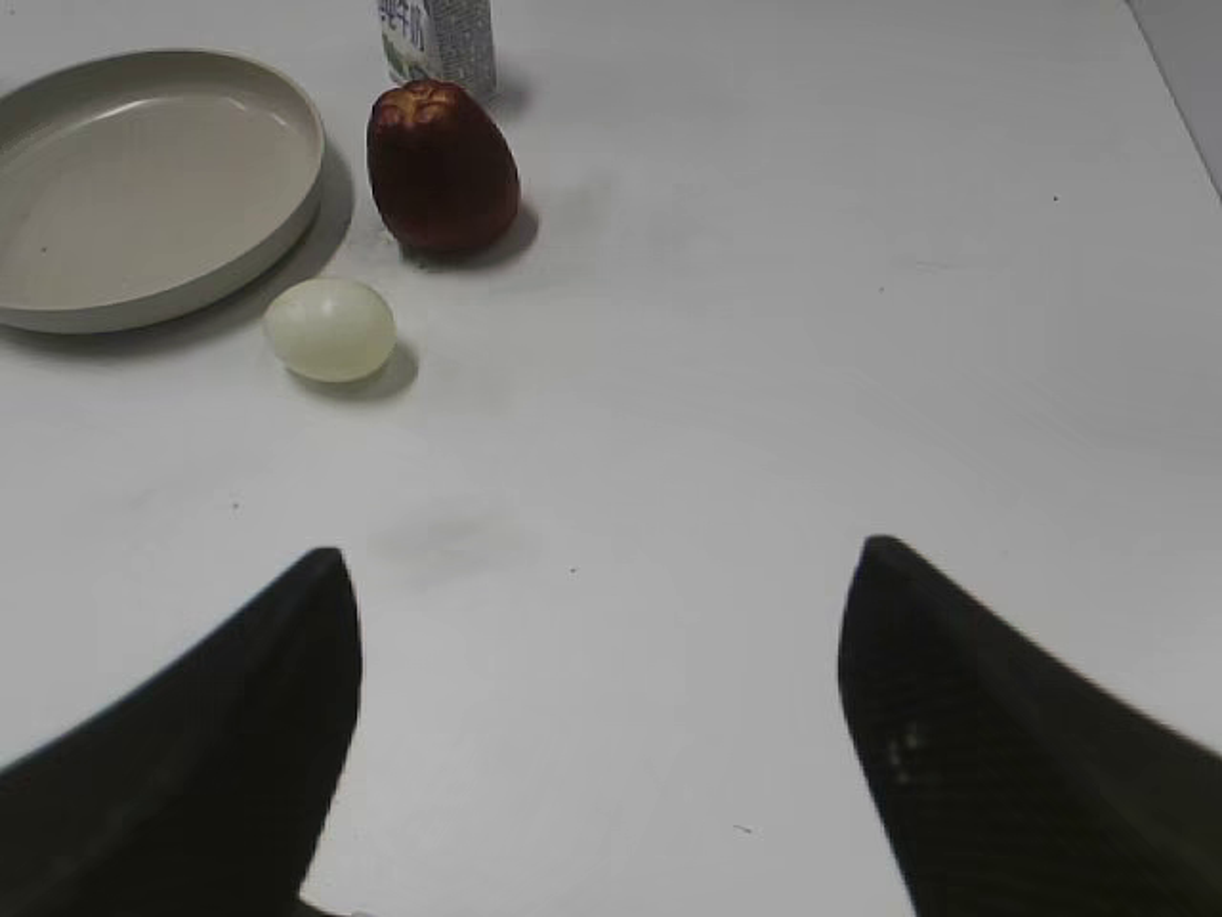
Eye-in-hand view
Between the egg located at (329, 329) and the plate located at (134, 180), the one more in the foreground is the egg.
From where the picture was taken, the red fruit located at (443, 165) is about 41 centimeters away.
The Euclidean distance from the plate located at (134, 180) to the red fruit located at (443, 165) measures 19 centimeters.
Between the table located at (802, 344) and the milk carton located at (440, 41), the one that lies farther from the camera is the milk carton.
